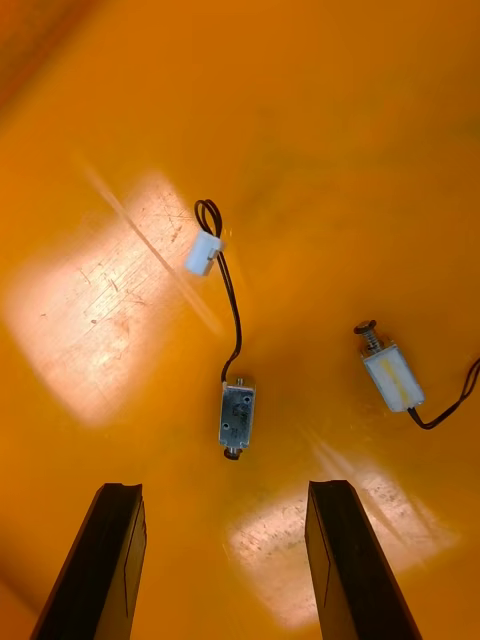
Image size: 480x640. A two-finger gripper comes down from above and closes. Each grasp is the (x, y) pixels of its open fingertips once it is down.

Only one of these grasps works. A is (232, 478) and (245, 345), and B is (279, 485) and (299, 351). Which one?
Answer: A

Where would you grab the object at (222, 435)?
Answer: [[193, 411], [286, 419]]

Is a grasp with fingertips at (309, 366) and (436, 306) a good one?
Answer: Yes

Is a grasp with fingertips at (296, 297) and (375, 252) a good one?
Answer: No

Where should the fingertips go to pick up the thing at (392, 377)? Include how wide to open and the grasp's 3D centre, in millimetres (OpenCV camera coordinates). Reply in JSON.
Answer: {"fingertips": [[343, 402], [442, 352]], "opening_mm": 34, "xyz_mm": [52, 22, 125]}

